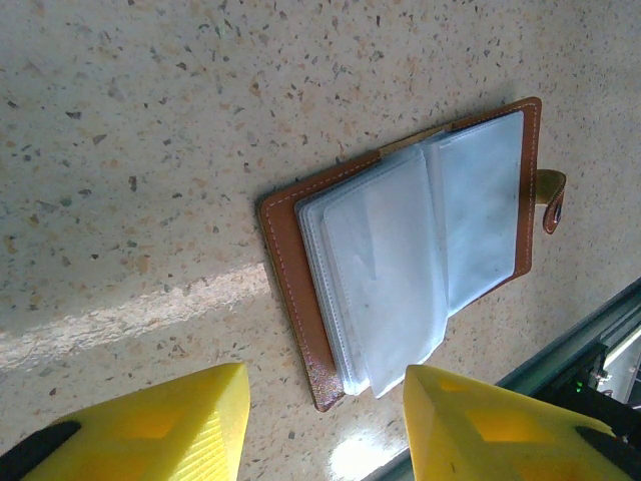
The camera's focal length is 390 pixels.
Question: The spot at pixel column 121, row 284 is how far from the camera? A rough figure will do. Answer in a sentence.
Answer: It's about 12 centimetres away.

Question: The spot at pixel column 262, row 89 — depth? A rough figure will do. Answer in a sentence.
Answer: It's 12 centimetres away.

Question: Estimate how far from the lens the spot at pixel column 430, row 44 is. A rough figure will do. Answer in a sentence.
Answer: I'd say 16 centimetres.

